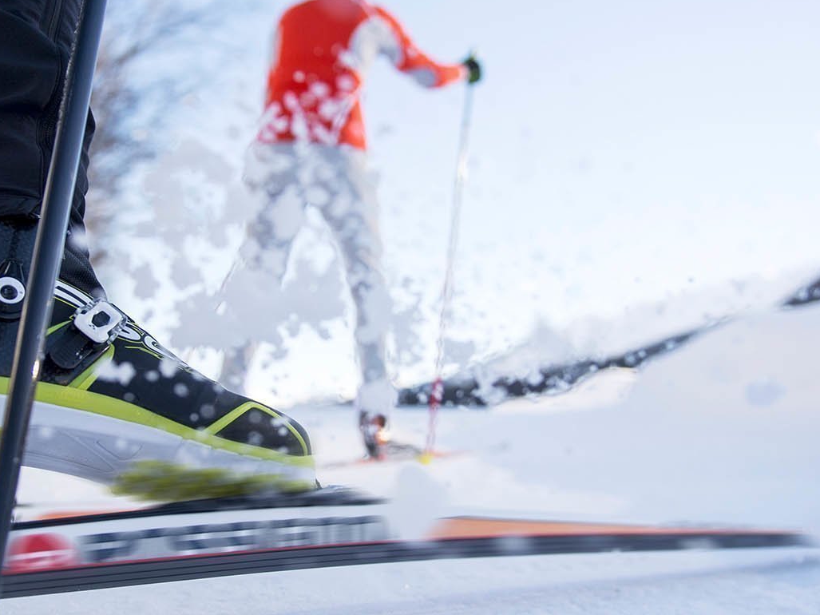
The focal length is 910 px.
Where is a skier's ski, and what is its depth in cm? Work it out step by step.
Pixel: (392, 458)
Edge pixels: (317, 464), (469, 451)
Span in the image = √((469 - 317)² + (464 - 451)²) = 153 px
Actual span ≈ 49.3 cm
Distance from the camera = focal length · actual span / span in the image = 910 · 49.3 / 153 = 293.2 cm
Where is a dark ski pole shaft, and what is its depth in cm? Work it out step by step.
Pixel: (450, 266)
Edge pixels: (429, 456), (472, 82)
Span in the image = √((472 - 429)² + (456 - 82)²) = 376 px
Actual span ≈ 143.3 cm
Distance from the camera = focal length · actual span / span in the image = 910 · 143.3 / 376 = 346.8 cm
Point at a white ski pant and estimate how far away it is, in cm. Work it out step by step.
Pixel: (352, 236)
Edge pixels: (291, 143), (362, 410)
Span in the image = √((362 - 291)² + (410 - 143)²) = 276 px
Actual span ≈ 90.0 cm
Distance from the camera = focal length · actual span / span in the image = 910 · 90.0 / 276 = 296.7 cm
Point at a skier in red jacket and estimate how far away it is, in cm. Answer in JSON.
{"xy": [330, 160], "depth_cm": 315.9}
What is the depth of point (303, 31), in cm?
339.0
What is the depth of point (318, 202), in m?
3.047
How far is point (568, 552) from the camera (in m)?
1.410
